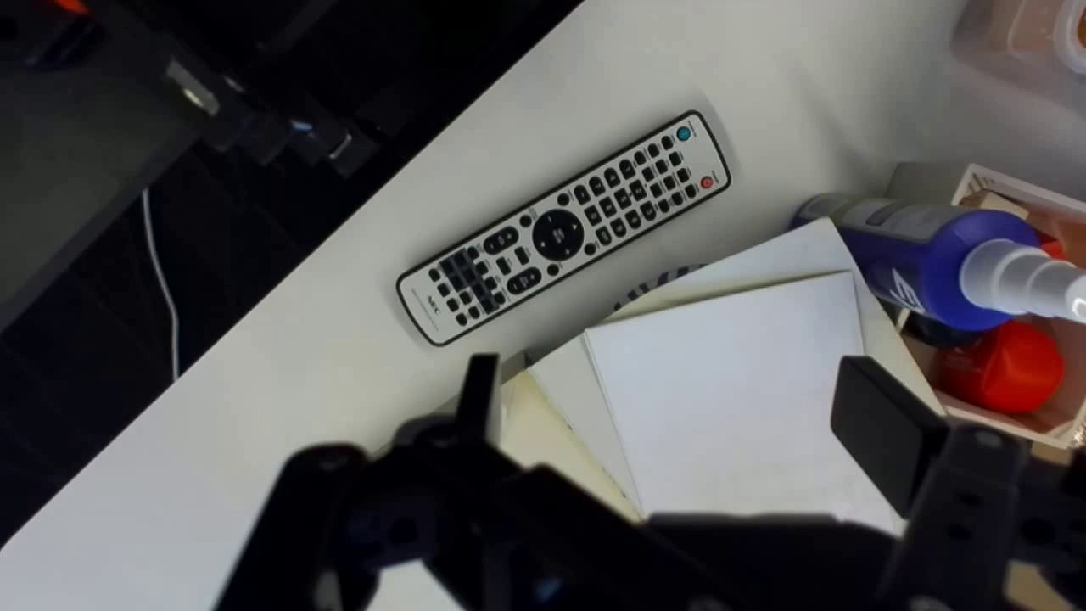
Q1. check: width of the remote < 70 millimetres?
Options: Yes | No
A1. Yes

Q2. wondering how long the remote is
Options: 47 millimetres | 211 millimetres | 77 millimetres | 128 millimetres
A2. 211 millimetres

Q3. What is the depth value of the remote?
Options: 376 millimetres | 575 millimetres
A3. 376 millimetres

